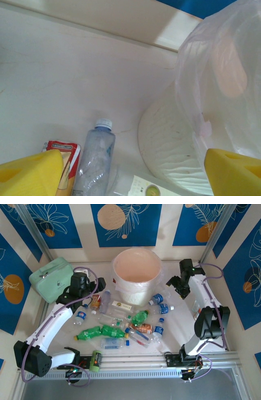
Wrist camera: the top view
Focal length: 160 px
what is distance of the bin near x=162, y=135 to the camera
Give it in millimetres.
276 millimetres

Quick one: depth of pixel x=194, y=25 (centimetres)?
50.4 centimetres

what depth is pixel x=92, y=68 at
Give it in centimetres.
41.0 centimetres

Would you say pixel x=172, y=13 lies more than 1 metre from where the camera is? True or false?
false

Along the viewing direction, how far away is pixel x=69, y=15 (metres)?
0.458 metres

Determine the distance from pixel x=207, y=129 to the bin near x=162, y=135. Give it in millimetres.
123 millimetres

